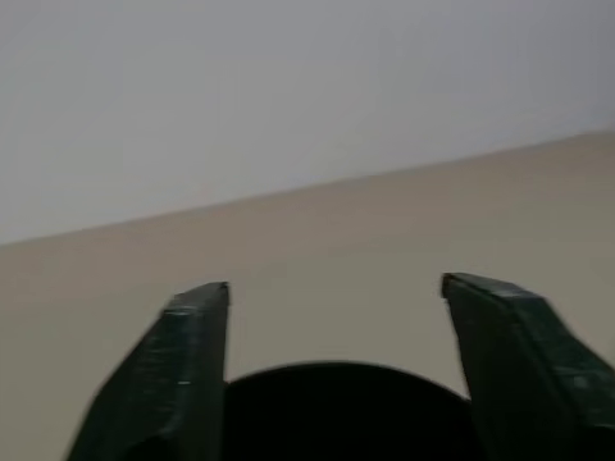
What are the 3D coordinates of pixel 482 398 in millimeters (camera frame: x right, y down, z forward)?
(29, 28, 85)

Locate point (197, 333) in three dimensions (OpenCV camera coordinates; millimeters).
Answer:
(-16, 15, 73)

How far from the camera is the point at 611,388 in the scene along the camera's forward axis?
64 mm

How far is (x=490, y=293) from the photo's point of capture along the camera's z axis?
85mm

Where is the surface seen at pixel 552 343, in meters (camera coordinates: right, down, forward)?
(0.034, 0.016, 0.070)

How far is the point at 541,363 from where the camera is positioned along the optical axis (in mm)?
68

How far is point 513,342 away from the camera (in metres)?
0.074

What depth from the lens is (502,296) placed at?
81 millimetres

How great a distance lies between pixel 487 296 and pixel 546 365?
20 mm

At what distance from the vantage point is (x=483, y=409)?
84 mm

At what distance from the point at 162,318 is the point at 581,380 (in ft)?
0.191

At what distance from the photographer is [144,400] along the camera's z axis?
6.2cm

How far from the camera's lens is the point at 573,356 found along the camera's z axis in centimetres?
6.8

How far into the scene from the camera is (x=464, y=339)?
0.313ft
